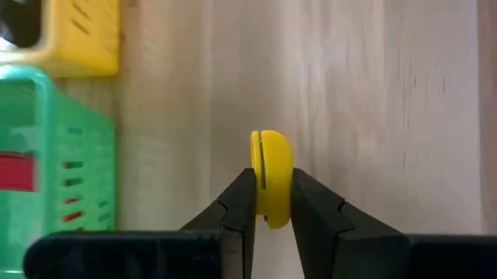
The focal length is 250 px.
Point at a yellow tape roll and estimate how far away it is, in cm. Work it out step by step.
Position in the image: (271, 174)
Edges: (271, 130), (274, 228)
Apparent size = √((274 - 271)² + (228 - 130)²) = 98 px
Actual size ≈ 4.0 cm
Distance from the camera = focal length · actual size / apparent size = 250 · 4.0 / 98 = 10.2 cm
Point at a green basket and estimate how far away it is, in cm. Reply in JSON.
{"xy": [71, 156], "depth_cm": 10.2}
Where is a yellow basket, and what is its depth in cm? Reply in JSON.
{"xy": [81, 35], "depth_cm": 10.6}
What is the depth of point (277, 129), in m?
0.13
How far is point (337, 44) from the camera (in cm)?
13.3
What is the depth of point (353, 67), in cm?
13.1
